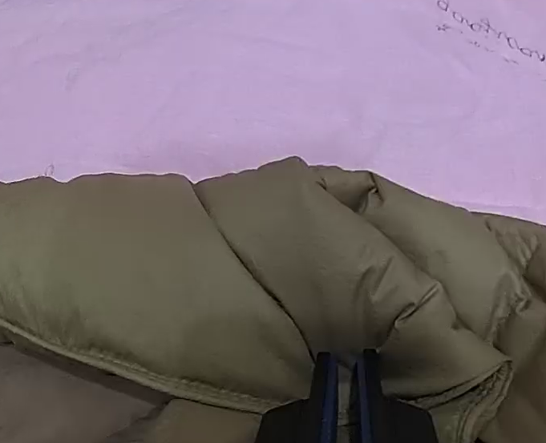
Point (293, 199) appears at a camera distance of 0.116m.
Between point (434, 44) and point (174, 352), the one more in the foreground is point (174, 352).
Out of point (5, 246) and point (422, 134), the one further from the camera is point (422, 134).
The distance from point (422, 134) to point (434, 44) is 0.064m.
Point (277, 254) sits 0.111m from the camera.
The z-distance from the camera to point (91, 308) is 0.116m.
